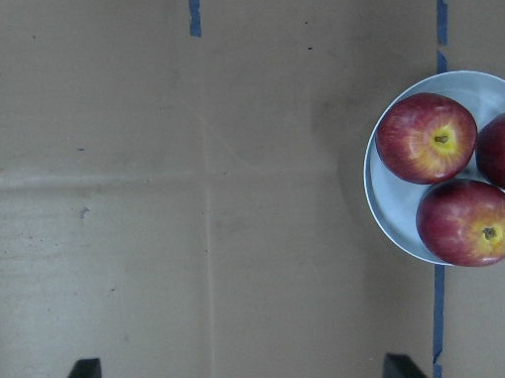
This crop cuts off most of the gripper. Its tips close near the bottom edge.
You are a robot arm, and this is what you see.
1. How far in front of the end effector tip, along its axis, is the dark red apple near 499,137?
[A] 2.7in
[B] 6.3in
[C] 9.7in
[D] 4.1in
[C]
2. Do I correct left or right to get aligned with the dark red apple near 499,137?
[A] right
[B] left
[A]
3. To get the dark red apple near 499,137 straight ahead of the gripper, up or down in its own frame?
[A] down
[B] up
[B]
